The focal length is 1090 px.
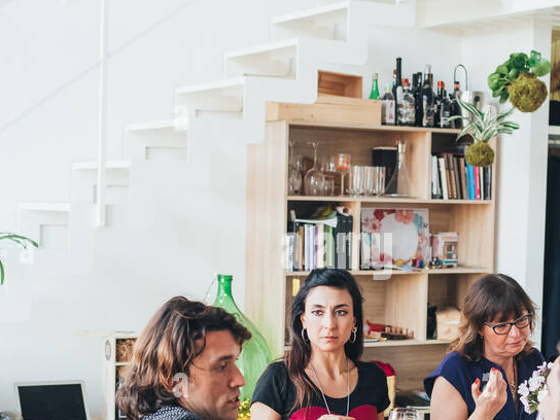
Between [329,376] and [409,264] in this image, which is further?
[409,264]

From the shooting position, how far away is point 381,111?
18.1 ft

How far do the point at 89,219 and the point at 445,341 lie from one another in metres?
2.00

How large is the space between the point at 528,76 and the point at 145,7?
1.98 metres

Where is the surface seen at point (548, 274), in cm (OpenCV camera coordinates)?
(143, 34, 572)

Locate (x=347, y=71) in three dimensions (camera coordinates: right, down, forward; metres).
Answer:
(0.32, -0.64, 5.13)

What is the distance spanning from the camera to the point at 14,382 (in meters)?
5.09

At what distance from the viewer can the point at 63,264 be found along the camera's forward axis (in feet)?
15.7

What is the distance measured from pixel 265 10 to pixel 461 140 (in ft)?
4.04

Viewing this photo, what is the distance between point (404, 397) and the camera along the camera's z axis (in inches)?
216

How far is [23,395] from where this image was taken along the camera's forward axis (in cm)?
486

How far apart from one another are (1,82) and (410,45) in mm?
2115

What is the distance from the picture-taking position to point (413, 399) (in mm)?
5408

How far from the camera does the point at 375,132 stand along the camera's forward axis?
5.75m

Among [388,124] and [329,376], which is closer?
[329,376]

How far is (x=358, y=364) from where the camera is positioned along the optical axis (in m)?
3.46

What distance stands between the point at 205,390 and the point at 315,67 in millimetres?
2874

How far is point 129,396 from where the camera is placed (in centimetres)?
226

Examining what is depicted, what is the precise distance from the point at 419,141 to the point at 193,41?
49.5 inches

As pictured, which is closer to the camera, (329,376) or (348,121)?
(329,376)

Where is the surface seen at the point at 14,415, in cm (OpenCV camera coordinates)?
(-119, 92, 490)
